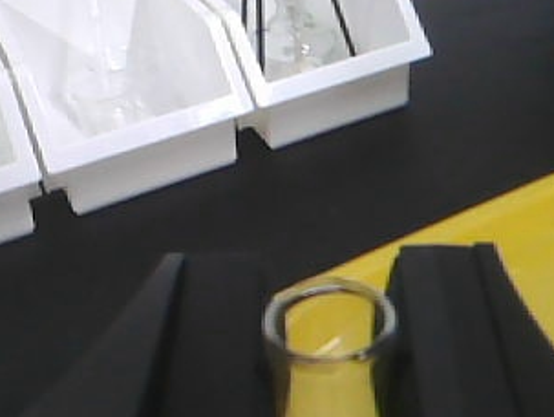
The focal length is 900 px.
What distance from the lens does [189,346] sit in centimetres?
10.5

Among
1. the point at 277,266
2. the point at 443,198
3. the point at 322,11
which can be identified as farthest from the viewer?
the point at 322,11

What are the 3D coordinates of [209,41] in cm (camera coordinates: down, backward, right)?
(-12.9, -68.8, -5.2)

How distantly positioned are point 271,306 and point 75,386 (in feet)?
0.092

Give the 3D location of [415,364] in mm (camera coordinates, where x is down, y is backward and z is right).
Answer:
(17, -99, 15)

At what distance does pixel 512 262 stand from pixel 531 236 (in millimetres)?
26

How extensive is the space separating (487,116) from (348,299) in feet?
2.120

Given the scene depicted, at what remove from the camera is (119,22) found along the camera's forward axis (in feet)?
2.732

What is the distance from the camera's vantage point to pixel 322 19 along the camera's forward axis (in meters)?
0.789

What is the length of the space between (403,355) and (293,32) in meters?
0.695

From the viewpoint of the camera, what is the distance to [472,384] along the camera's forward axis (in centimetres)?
9.5

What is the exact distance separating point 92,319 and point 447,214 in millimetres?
248

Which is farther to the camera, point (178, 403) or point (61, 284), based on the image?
point (61, 284)

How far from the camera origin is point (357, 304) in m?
0.118

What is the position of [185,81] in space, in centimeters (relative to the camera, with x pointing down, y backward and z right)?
(-10.8, -76.8, -7.8)

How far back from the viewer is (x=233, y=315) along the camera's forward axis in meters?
0.112

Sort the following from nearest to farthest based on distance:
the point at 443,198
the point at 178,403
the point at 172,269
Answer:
the point at 178,403 → the point at 172,269 → the point at 443,198

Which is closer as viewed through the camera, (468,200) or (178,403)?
(178,403)

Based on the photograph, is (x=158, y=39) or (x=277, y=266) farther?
(x=158, y=39)

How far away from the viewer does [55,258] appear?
649 millimetres

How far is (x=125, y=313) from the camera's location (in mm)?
106

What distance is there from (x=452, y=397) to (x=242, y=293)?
32 mm

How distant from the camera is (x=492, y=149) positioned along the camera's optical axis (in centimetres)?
69.6
